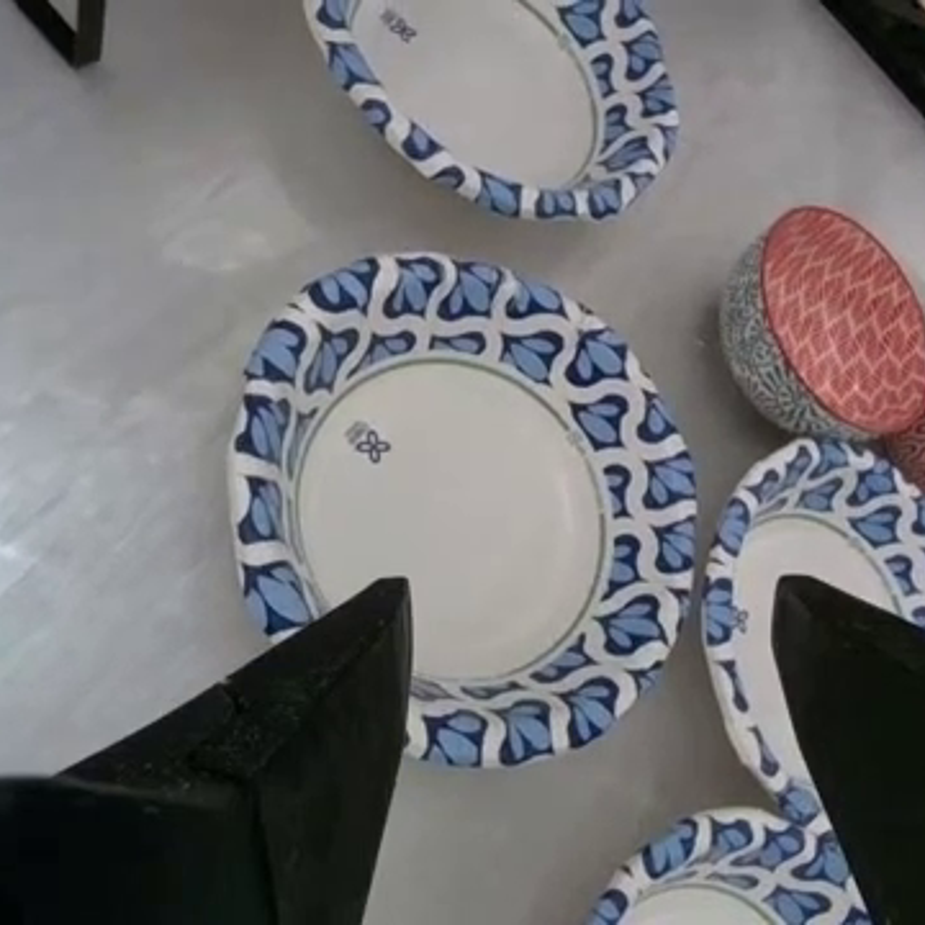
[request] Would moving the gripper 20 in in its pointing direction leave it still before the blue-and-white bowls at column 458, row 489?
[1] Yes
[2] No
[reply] [2] No
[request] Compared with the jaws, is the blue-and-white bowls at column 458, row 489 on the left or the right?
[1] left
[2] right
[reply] [1] left
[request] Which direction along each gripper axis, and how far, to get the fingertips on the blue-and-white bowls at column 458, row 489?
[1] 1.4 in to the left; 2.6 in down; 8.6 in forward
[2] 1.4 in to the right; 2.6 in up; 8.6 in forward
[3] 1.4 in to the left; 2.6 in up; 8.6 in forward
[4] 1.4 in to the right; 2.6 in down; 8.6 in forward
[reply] [1] 1.4 in to the left; 2.6 in down; 8.6 in forward
